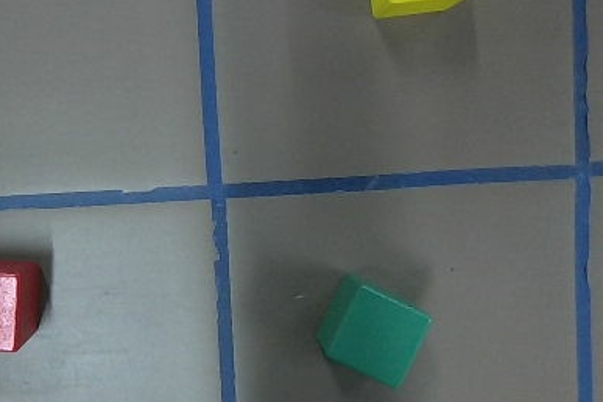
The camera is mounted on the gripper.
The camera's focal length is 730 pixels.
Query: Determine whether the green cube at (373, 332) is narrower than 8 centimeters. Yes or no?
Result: Yes.
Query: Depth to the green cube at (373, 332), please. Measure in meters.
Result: Depth: 0.442 meters.
